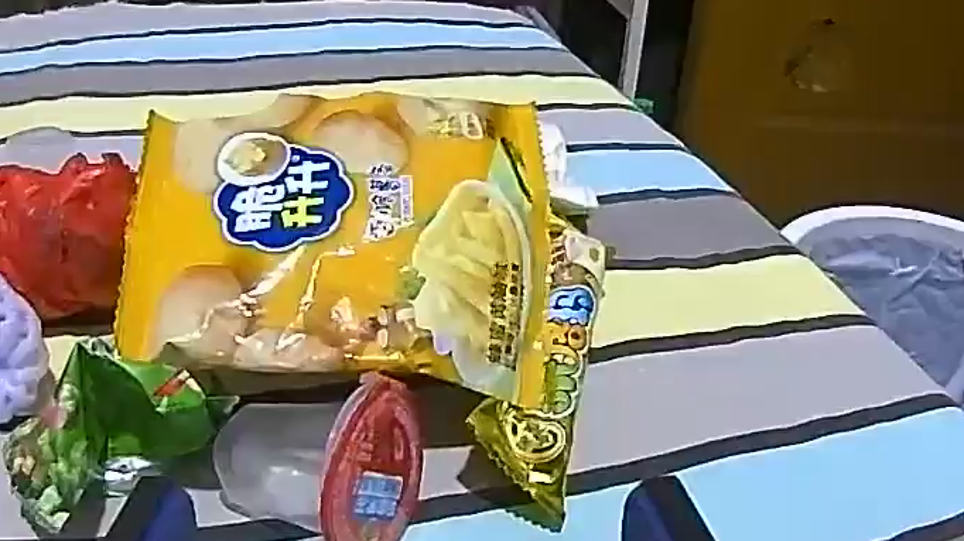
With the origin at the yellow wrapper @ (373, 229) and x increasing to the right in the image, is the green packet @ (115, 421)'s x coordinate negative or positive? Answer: negative
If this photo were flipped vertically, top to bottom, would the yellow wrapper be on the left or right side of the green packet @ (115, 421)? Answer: right
